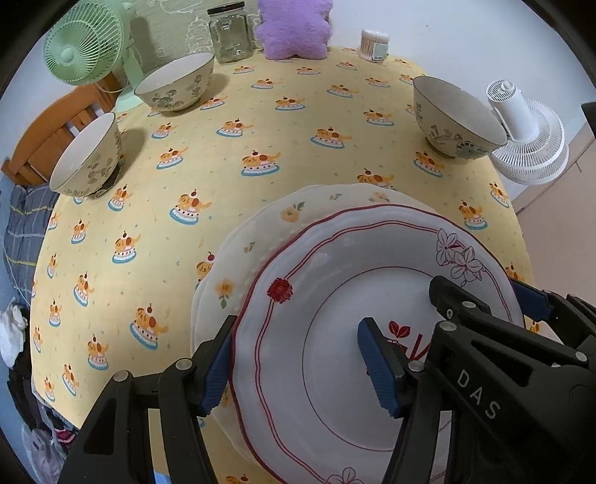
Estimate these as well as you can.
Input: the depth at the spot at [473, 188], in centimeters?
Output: Roughly 20 cm.
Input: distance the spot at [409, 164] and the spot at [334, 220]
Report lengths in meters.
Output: Roughly 0.16 m.
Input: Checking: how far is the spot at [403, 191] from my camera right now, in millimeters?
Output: Roughly 199 mm.
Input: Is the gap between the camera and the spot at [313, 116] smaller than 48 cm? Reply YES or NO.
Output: YES.
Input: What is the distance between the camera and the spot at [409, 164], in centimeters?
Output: Roughly 21 cm.
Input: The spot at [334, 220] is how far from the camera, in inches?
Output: Roughly 5 in.
